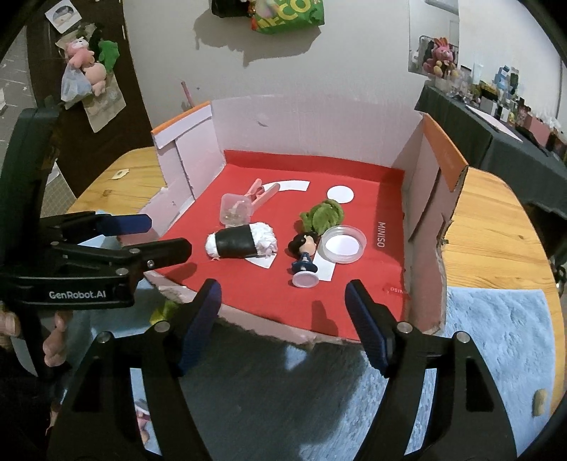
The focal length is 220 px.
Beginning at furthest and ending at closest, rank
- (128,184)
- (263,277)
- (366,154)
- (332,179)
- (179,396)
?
1. (128,184)
2. (332,179)
3. (366,154)
4. (263,277)
5. (179,396)

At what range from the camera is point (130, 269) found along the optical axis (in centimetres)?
9.7

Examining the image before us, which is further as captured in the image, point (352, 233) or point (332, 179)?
point (332, 179)

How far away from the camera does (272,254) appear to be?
0.204 m

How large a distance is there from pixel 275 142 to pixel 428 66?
3.668ft

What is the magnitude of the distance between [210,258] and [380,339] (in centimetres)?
17.3

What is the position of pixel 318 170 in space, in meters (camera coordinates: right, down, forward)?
(0.048, -0.073, 0.282)

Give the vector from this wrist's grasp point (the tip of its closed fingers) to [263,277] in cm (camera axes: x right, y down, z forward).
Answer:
(-1.7, 0.8, 5.6)

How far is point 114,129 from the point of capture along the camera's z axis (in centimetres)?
104.6

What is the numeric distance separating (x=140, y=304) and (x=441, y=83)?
1305 millimetres

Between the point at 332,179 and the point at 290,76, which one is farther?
the point at 290,76

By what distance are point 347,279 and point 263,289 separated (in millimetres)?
71

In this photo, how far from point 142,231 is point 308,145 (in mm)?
219

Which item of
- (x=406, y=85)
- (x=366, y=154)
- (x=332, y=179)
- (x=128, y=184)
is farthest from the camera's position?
(x=406, y=85)

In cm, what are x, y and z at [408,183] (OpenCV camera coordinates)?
(15.8, -5.3, 23.6)

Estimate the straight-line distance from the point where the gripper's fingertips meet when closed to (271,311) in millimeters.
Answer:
44

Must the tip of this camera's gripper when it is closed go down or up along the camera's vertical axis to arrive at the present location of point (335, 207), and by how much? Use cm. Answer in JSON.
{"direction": "up", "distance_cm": 5.4}

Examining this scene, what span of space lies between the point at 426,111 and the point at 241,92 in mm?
1031

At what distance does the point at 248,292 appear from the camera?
0.176 meters

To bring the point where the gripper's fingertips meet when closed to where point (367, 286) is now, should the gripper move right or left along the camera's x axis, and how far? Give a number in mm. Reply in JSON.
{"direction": "right", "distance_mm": 69}

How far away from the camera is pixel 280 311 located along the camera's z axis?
0.526ft

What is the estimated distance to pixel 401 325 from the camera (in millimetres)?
71

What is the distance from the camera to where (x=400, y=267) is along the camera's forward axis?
17.5 centimetres

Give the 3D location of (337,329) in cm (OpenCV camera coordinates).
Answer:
(4.0, 7.5, 14.2)

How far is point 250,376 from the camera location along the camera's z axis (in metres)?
0.131

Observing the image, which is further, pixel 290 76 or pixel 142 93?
pixel 142 93

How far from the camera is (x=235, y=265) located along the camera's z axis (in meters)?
0.197
